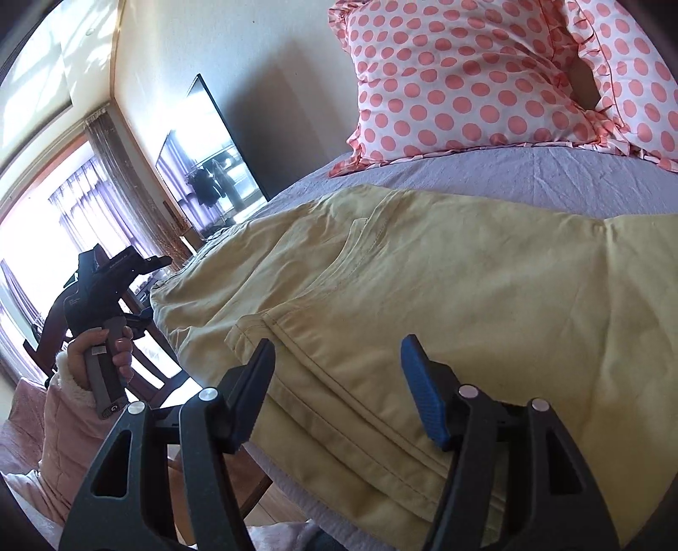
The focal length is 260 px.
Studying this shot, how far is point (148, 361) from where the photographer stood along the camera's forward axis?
0.577 m

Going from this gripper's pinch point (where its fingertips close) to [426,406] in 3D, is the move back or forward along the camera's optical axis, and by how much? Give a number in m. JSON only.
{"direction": "back", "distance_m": 0.050}

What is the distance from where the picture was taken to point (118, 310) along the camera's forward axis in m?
0.247

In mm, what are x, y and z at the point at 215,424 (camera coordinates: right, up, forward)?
(-37, -45, 63)

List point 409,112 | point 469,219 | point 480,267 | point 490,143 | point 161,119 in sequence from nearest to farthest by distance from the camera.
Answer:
point 480,267, point 469,219, point 490,143, point 409,112, point 161,119

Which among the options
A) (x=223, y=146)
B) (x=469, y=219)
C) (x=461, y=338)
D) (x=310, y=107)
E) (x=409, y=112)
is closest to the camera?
(x=461, y=338)

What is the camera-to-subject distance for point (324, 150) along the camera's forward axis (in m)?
0.773

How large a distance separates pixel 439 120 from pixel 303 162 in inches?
24.99

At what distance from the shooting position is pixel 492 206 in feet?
0.593

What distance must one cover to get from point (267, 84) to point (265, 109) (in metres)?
0.106

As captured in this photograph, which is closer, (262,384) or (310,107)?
(262,384)

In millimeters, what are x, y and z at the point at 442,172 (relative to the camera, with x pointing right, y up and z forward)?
(135, 133, 301)

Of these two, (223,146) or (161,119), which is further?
(161,119)

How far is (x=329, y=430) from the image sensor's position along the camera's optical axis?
10.8 centimetres

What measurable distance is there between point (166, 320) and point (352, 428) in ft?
0.804

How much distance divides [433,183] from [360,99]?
27.0 centimetres

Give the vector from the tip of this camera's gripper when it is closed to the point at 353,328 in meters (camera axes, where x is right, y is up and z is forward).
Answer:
(0.008, 0.005, 0.026)

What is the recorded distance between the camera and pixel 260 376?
0.305 feet

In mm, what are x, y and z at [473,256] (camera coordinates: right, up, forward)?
(91, 13, 159)

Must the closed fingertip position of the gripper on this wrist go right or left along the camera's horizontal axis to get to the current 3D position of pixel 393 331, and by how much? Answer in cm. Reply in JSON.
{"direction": "right", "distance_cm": 3.0}

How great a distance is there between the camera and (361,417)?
0.110 meters

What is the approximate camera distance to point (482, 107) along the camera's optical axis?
272mm

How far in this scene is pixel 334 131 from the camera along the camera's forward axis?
2.270 ft

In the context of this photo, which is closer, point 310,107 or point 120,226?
point 310,107

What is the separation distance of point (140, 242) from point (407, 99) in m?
3.992

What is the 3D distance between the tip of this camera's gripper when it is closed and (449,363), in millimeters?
55

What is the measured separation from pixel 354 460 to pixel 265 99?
97.8 centimetres
